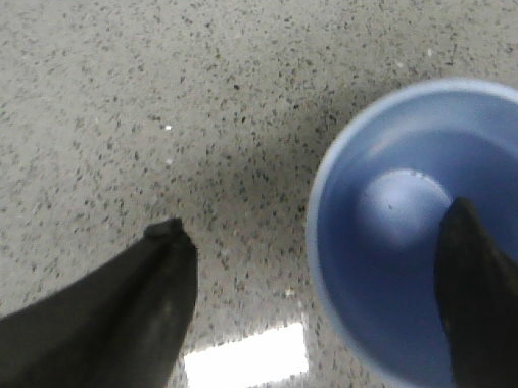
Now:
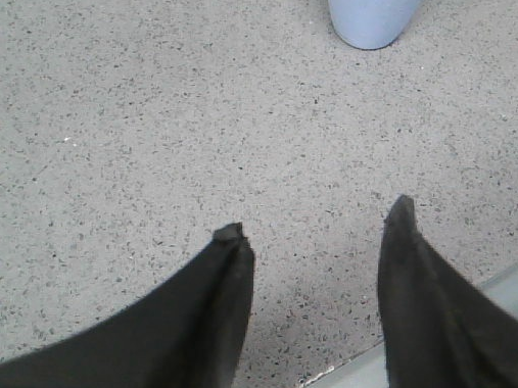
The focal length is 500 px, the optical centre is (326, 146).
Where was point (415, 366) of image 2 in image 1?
on the gripper
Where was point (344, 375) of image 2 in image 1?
out of view
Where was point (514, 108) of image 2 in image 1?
out of view
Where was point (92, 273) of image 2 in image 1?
out of view
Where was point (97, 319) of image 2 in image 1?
out of view
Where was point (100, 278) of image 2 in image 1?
out of view
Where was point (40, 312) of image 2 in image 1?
out of view
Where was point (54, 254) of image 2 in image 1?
out of view
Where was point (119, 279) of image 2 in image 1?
out of view
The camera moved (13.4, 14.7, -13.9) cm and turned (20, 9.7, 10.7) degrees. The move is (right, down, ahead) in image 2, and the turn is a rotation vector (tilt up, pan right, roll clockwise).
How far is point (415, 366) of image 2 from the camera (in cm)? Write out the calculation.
Same point in image 1: it moves with the camera, so can't triangulate
Depth ~ 9.5 cm
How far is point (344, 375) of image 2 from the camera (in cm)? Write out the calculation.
Same point in image 1: out of view, so can't triangulate
Depth ~ 27.2 cm
